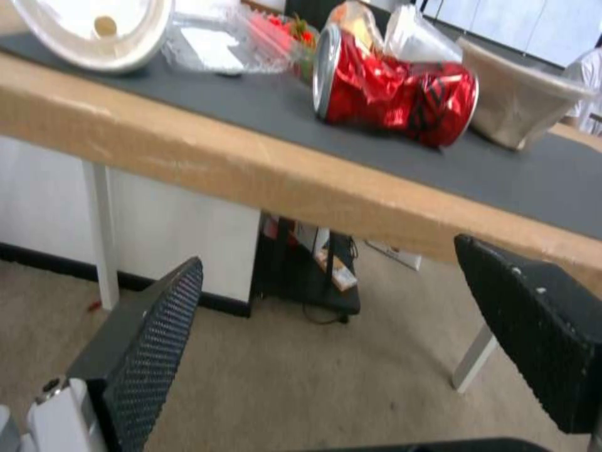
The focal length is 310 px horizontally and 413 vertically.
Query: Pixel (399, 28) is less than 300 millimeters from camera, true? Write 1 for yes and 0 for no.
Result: 0
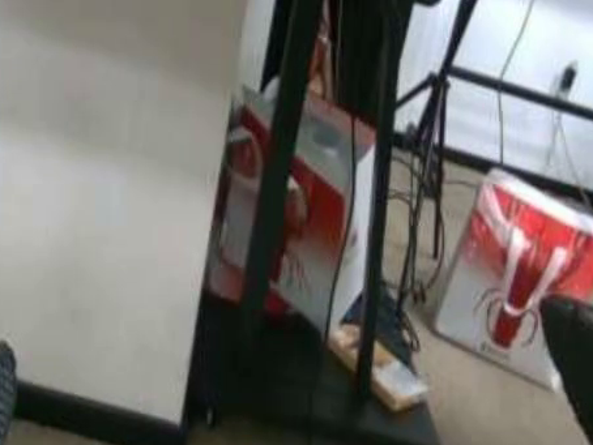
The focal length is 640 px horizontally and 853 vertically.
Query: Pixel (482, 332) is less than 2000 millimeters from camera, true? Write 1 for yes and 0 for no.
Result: 1
